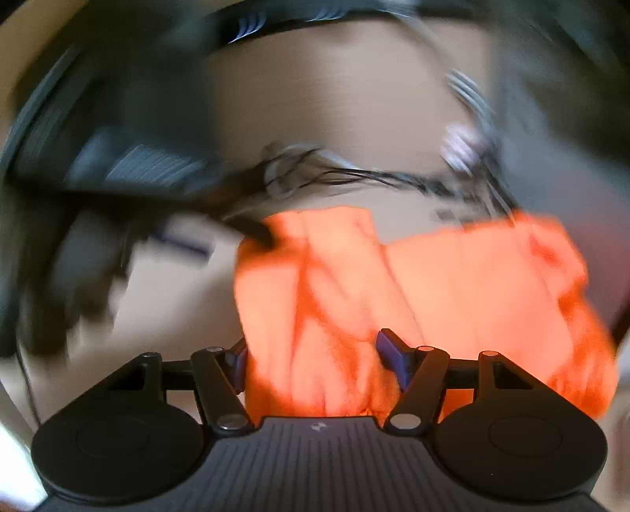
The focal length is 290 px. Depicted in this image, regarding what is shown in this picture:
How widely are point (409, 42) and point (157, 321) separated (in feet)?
1.745

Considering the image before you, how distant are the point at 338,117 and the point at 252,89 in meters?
0.159

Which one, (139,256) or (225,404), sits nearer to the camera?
(225,404)

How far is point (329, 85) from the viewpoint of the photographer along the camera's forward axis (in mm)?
403

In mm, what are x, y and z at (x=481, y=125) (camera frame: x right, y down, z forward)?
(250, -229, 358)

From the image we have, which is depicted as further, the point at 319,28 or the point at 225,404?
the point at 319,28

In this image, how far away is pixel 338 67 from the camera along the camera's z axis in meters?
0.381

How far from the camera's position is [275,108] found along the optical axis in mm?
439

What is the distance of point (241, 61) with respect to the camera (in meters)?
0.394

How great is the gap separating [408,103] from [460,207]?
0.186 m

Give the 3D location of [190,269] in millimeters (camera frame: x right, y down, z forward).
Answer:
(-183, -6, 388)

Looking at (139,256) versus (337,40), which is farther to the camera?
(139,256)

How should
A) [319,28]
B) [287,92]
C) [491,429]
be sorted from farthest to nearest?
[287,92] > [319,28] > [491,429]

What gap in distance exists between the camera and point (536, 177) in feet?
0.870

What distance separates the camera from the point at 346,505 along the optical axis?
3.7cm

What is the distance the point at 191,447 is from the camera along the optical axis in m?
0.048

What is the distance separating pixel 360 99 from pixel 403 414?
469 millimetres

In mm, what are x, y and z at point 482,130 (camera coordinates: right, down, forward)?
(254, -223, 363)

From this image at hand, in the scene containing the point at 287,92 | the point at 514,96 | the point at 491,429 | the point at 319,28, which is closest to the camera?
the point at 491,429

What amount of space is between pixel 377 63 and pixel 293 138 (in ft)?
0.638

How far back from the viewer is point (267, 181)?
0.477 meters

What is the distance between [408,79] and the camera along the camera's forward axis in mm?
368

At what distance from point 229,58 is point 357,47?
22.2 cm
